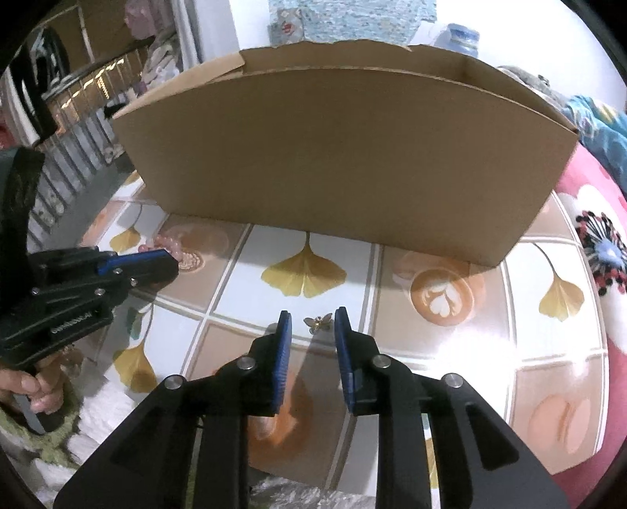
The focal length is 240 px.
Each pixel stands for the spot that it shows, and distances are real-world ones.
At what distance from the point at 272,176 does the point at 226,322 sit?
92 mm

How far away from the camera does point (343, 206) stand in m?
0.138

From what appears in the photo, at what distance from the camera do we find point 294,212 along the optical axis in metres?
0.157

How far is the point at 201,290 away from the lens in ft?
0.508

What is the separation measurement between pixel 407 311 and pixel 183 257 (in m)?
0.167

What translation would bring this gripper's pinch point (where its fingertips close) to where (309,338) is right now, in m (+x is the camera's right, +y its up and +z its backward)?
(-0.003, -0.008, -0.001)

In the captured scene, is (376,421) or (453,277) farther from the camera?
(453,277)

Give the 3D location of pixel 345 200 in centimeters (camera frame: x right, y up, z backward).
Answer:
(1.9, 3.3, -13.4)

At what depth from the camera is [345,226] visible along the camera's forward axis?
155mm

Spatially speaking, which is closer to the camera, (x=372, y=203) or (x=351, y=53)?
(x=372, y=203)

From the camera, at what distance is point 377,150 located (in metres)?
0.098

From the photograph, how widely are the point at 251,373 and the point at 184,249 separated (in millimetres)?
141

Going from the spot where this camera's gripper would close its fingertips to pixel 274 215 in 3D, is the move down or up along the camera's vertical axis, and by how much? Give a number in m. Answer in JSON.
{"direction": "up", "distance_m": 0.067}

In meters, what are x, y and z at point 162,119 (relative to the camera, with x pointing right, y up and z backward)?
(-0.091, 0.085, -0.107)

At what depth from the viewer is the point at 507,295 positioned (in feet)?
0.405

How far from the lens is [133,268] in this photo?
12.7 centimetres

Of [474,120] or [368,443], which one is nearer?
[474,120]

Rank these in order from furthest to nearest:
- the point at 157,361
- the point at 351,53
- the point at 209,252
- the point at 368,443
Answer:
1. the point at 351,53
2. the point at 209,252
3. the point at 157,361
4. the point at 368,443

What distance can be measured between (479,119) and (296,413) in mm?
160

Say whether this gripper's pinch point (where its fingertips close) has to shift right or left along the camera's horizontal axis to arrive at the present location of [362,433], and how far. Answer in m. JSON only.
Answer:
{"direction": "right", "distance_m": 0.025}

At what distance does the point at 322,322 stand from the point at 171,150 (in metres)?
0.149

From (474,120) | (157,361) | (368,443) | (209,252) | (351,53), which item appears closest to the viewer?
(474,120)

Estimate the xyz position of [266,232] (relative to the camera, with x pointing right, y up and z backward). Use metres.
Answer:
(-0.034, 0.020, -0.177)

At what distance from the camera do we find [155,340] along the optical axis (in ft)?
0.445

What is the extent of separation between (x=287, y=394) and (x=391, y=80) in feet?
0.496

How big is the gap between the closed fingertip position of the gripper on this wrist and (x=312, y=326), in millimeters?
5

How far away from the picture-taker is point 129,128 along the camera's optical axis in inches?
4.62
